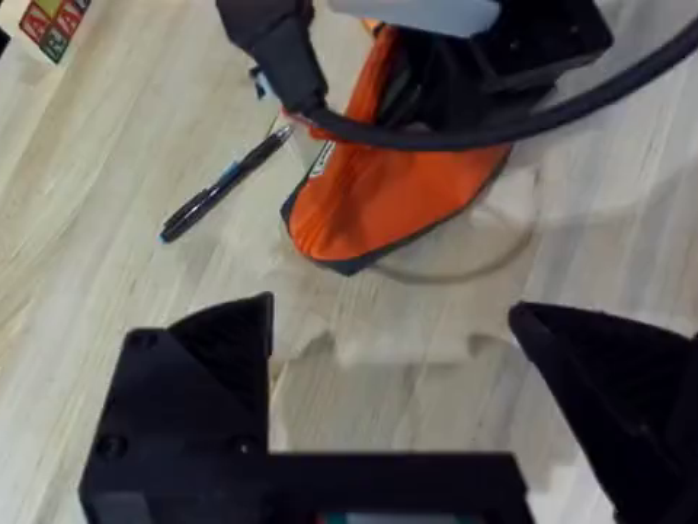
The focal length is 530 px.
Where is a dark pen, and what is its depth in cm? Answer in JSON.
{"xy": [227, 184], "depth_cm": 43.8}
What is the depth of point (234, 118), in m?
0.46
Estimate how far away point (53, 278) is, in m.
0.46
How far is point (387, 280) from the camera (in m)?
0.39
